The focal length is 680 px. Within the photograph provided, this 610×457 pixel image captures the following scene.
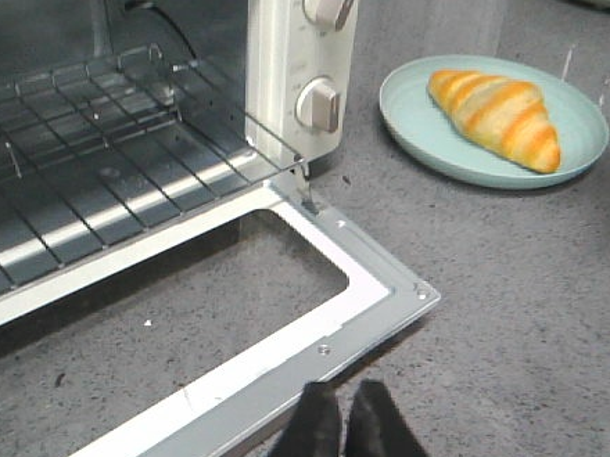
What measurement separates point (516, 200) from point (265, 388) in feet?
0.94

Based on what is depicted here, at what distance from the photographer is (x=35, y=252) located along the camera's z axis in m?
0.39

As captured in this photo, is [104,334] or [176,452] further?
[104,334]

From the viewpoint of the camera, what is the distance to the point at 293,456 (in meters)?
0.09

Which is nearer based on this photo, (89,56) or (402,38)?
(89,56)

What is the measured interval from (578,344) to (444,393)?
101 mm

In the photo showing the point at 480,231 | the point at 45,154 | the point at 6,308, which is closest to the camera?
the point at 6,308

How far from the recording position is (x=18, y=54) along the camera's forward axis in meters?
0.49

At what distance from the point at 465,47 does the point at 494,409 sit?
46.3 centimetres

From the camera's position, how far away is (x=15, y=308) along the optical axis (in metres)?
0.36

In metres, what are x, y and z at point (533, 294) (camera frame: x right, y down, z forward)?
(0.154, 0.044, 0.452)

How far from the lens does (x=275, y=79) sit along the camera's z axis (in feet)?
1.43

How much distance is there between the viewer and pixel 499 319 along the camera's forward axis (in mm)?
433

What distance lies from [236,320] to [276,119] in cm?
13.6

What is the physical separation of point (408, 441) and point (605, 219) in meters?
0.48

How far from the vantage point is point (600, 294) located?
457 millimetres

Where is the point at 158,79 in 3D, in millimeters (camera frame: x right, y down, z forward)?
(-107, -110, 515)

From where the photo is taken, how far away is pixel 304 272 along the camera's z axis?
1.483ft

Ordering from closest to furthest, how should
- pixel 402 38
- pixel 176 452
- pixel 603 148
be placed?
pixel 176 452 < pixel 603 148 < pixel 402 38

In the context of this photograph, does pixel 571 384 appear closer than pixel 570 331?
Yes

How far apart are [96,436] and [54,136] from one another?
218mm

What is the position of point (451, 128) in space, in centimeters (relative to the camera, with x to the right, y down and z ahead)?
(12.9, -8.9, 59.9)

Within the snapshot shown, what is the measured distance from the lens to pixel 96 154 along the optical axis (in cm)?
46.9
